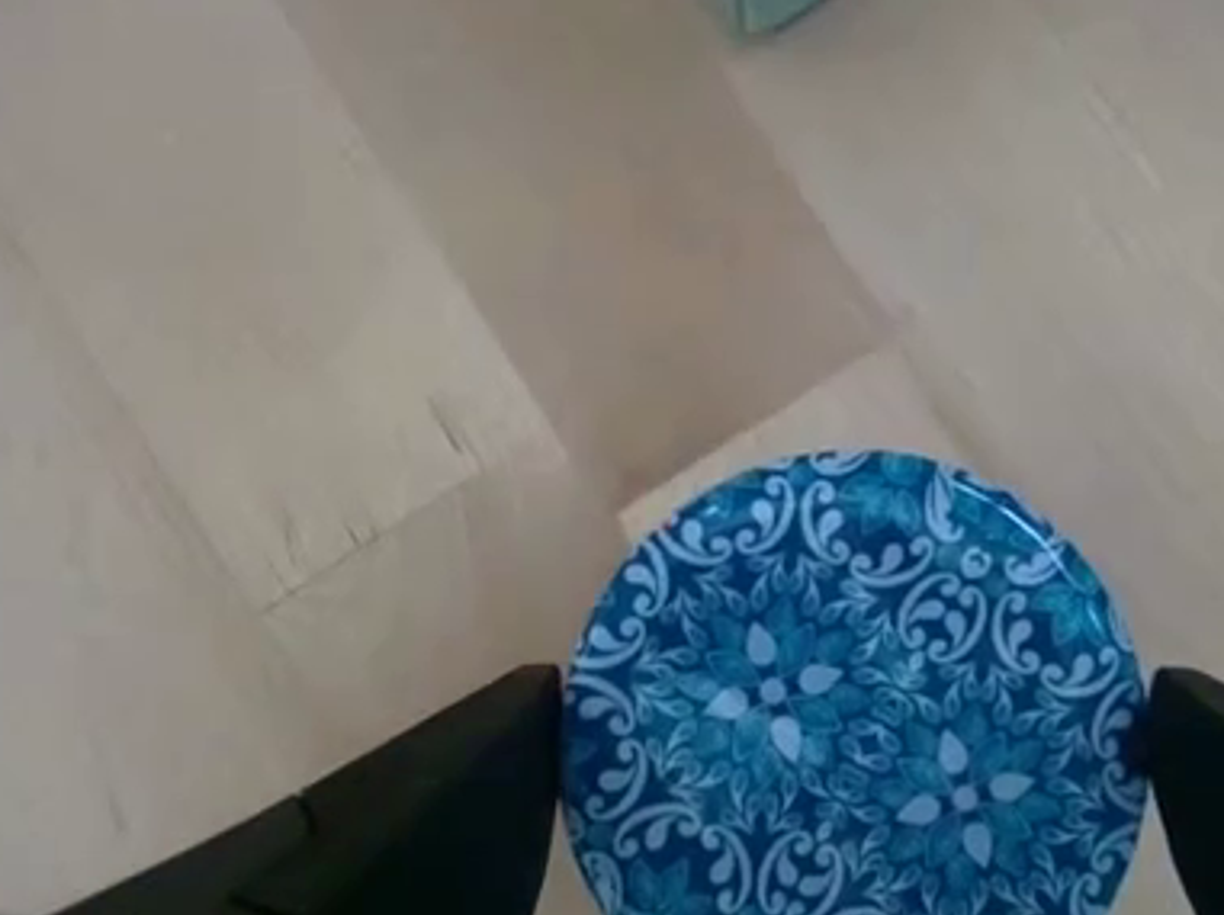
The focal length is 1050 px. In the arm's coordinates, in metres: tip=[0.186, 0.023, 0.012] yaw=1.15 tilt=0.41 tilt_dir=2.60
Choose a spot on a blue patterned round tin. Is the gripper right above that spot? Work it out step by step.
Blue patterned round tin: pixel (856, 736)
Spot straight below the gripper: (870, 711)
Error right in the picture ≈ -0.002 m
Error up in the picture ≈ -0.002 m
Picture right, in the arm's axes = (cos(yaw), sin(yaw)) = (cos(1.15), sin(1.15)) = (0.408, 0.913)
Picture up, in the arm's axes = (-sin(yaw), cos(yaw)) = (-0.913, 0.408)
Move = error right * picture right + error up * picture up = -0.002 * (0.408, 0.913) + (-0.002) * (-0.913, 0.408) = (0.001, -0.003) m
Target = tip + move = (0.186, 0.023) + (0.001, -0.003) = (0.187, 0.020) m
Distance to move = sqrt(0.001^2 + (-0.003)^2) = 0.003 m
Lined up (within 0.02 m)? 0.003 < 0.02, so yes
